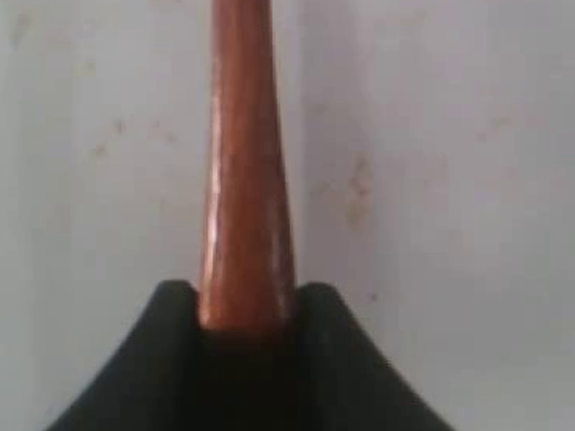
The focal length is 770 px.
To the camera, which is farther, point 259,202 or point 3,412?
point 3,412

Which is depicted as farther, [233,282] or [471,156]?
[471,156]

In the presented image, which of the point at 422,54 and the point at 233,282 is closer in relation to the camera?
the point at 233,282

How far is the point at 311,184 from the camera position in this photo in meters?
0.152

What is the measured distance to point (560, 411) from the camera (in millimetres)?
166

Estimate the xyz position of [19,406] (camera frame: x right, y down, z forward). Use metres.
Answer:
(-0.054, 0.038, 0.156)

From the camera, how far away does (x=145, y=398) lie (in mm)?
85

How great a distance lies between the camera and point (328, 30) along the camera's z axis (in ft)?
0.480

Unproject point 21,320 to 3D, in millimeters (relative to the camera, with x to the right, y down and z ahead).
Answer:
(-52, 21, 152)

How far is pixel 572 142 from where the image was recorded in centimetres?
15.5

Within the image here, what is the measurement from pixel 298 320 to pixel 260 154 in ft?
0.076

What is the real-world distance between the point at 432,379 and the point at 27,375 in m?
0.081

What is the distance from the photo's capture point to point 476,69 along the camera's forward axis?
15.0cm

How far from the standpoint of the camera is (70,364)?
155mm

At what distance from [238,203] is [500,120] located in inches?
2.76

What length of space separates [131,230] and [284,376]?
6.8cm

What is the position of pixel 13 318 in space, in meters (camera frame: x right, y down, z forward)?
(-0.054, 0.020, 0.152)

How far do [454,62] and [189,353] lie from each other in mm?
82

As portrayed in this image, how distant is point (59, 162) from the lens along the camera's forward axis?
147mm

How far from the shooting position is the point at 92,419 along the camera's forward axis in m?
0.082
